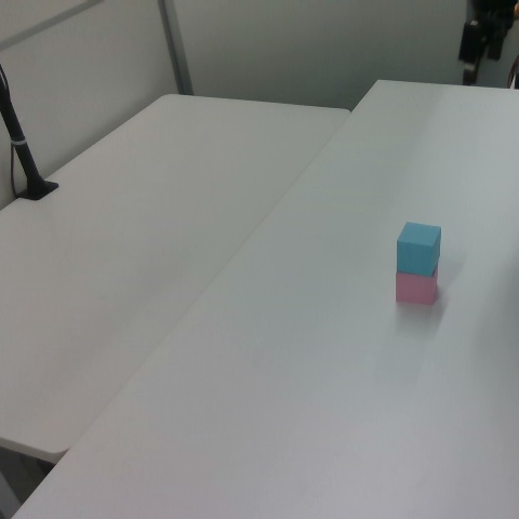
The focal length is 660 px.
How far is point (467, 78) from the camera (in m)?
1.042
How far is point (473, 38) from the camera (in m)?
0.984
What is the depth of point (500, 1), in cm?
96.5
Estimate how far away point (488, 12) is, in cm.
97.9
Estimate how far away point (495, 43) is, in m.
1.089
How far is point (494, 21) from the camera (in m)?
1.001
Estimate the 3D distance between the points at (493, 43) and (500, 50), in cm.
1.5
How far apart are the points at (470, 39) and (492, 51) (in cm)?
13.3
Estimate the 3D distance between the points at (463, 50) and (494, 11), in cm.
7.3
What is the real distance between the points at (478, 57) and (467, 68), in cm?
2.6
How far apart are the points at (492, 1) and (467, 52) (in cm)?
7.9
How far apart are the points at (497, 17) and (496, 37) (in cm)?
7.0
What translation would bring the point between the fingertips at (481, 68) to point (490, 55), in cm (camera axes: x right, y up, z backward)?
2.0, 2.9, -2.6
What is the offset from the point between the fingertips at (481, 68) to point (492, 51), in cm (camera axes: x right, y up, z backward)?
2.2, 3.4, -1.9
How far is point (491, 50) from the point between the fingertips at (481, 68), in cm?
4.6
